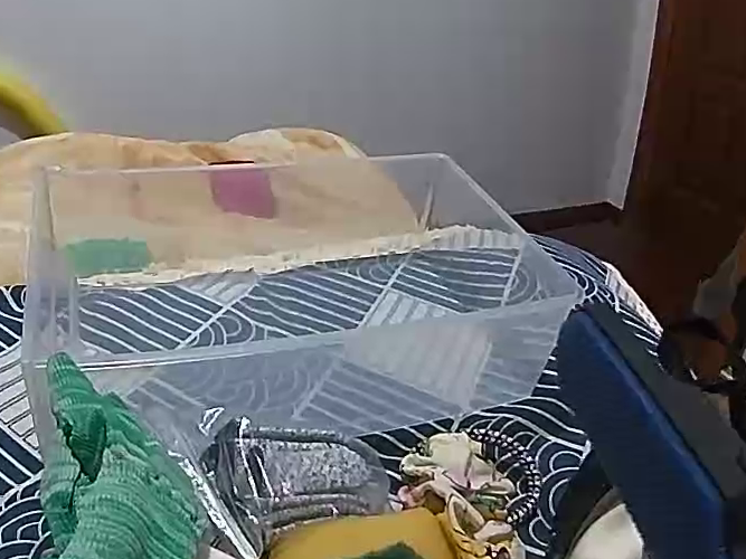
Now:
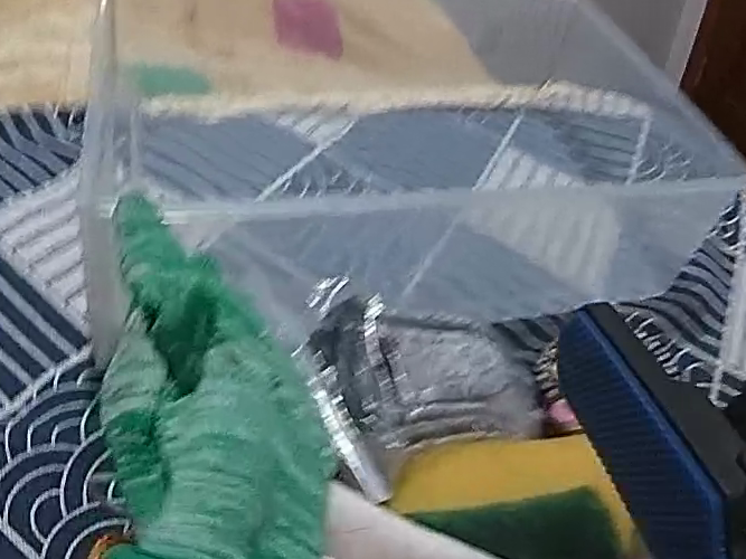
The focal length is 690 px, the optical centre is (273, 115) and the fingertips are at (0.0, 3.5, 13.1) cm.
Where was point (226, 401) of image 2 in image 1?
[114, 480]
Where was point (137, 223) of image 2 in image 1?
[61, 372]
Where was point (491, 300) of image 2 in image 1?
[368, 416]
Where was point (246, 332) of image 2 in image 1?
[130, 439]
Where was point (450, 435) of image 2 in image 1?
[315, 517]
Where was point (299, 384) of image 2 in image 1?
[180, 478]
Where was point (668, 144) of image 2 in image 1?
[537, 269]
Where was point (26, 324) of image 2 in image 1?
out of view
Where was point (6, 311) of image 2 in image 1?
out of view
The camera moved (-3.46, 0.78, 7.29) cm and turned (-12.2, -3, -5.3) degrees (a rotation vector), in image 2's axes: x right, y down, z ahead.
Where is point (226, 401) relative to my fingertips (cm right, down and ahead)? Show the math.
Match in image 1: (114, 480)
Lens distortion: too large to triangulate
Depth: about 12.0 cm
Right of the camera: about -0.9 cm
Down from the camera: about 5.3 cm
From the fingertips = (right, down, depth) - fingertips = (-0.9, 5.3, 12.0) - (0.0, 3.5, 13.1) = (-0.9, 1.8, -1.1) cm
Between the fingers? maybe
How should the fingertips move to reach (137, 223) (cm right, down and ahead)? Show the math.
Match in image 1: (61, 372)
Lens distortion: too large to triangulate
Depth: about 16.4 cm
Right of the camera = (x - centre x) * depth / focal length = (137 - 273) * 16.4 / 690 = -3.2 cm
Down from the camera = (y - centre y) * depth / focal length = (223 - 115) * 16.4 / 690 = 2.6 cm
From the fingertips = (right, down, depth) - fingertips = (-3.2, 2.6, 16.4) - (0.0, 3.5, 13.1) = (-3.2, -0.9, 3.3) cm
Between the fingers? no
